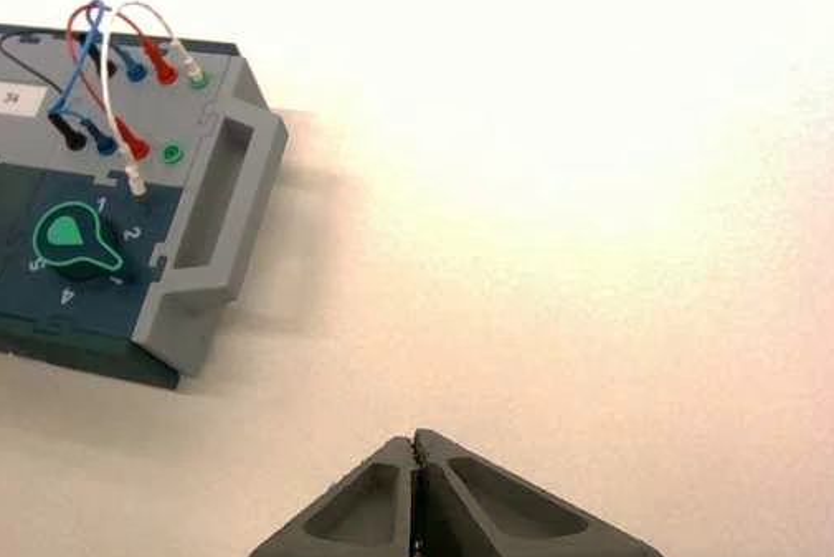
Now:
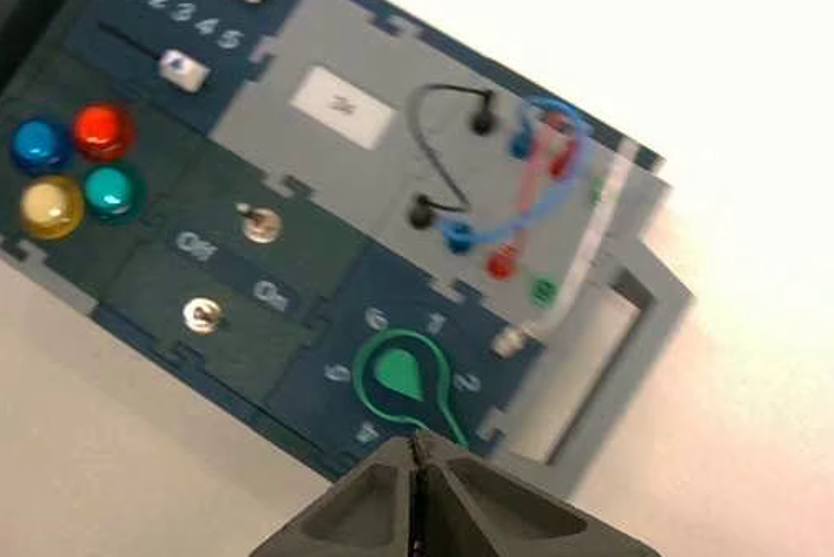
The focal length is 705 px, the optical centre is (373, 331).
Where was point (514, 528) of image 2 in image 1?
on the gripper
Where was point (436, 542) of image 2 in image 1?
on the gripper
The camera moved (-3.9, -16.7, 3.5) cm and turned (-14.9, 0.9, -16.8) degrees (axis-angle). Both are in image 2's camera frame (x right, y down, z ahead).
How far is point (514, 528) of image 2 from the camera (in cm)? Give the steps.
Match in image 1: it moves with the camera, so can't triangulate
Estimated depth ≈ 9.2 cm
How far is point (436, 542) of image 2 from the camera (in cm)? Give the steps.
Match in image 1: it moves with the camera, so can't triangulate
Estimated depth ≈ 12.1 cm
